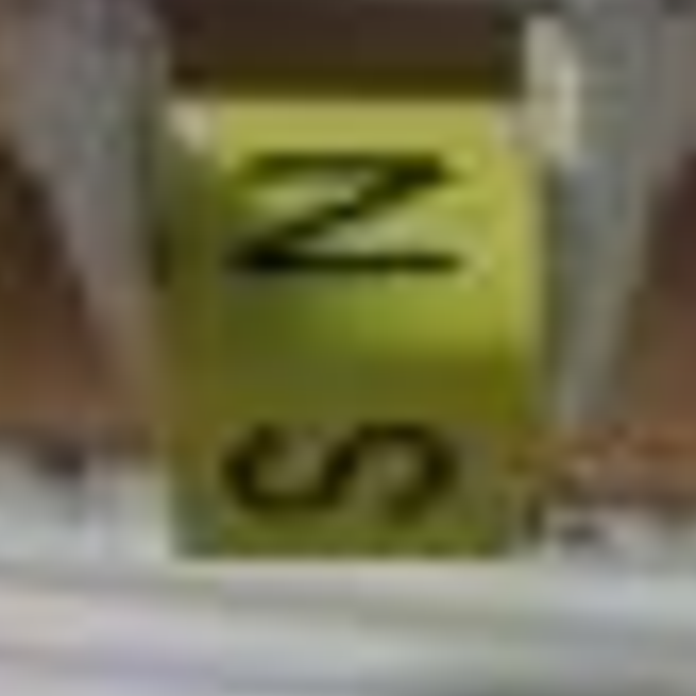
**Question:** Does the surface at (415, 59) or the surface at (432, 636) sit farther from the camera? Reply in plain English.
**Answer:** The surface at (415, 59) is further away.

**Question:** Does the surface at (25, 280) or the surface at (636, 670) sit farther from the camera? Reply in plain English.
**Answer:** The surface at (25, 280) is further away.

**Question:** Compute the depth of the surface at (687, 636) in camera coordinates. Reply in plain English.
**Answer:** Depth: 230 mm.

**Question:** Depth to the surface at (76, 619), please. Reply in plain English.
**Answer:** 235 mm from the camera.

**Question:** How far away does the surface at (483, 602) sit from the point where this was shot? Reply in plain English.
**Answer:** Close to 238 mm.

